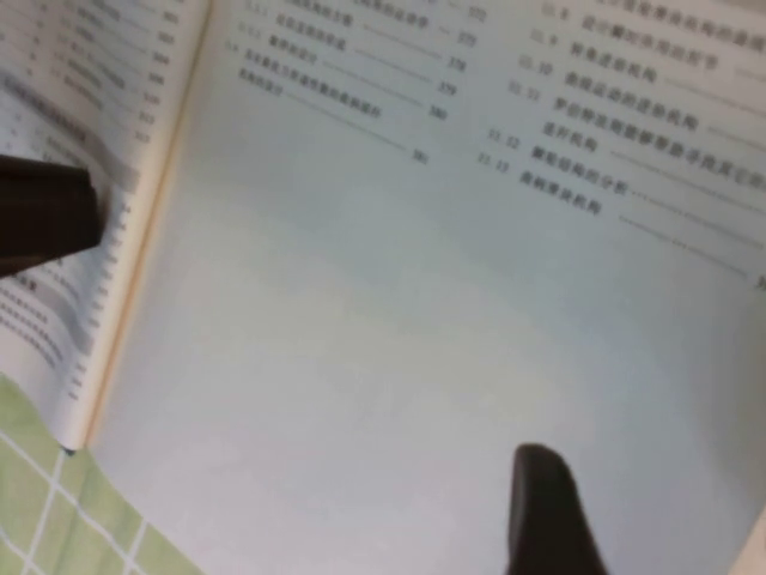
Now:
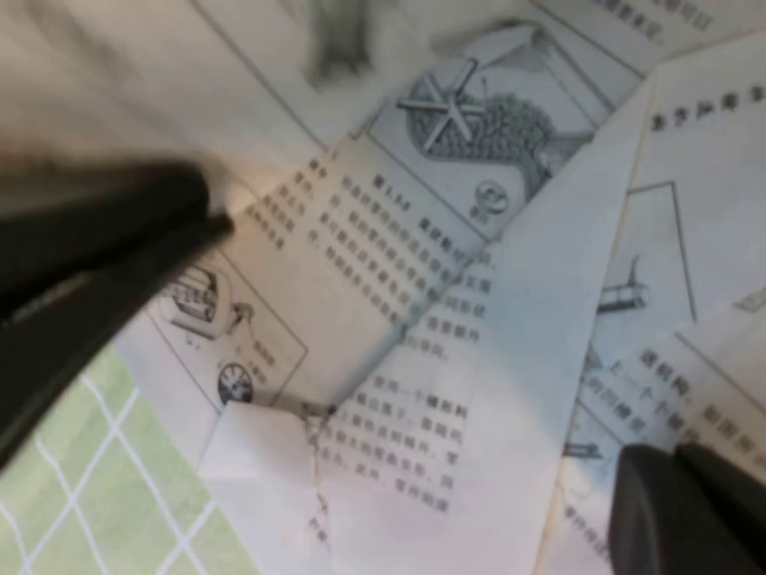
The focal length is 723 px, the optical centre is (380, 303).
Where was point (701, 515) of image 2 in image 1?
on the gripper
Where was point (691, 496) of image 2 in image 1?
on the gripper
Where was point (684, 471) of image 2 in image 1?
on the gripper
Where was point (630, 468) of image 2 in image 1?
on the gripper
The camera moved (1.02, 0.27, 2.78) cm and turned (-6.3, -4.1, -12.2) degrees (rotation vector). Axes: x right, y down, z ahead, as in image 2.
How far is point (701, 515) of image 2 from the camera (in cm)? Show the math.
Same point in image 1: it moves with the camera, so can't triangulate
Depth by eye ~ 9.2 cm
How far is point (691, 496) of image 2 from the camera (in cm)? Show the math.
Same point in image 1: it moves with the camera, so can't triangulate
Depth by eye ~ 9.7 cm
